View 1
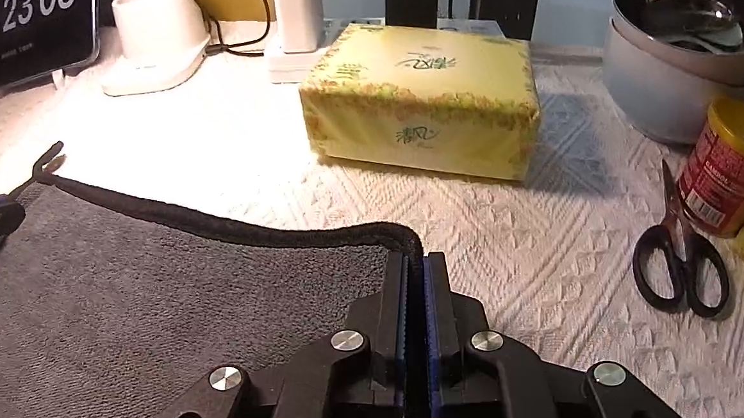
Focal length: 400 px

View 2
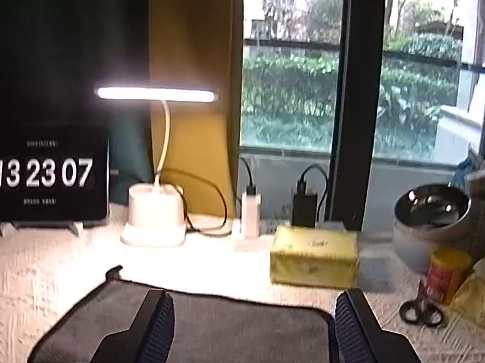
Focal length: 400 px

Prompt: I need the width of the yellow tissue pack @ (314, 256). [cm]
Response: 11.7

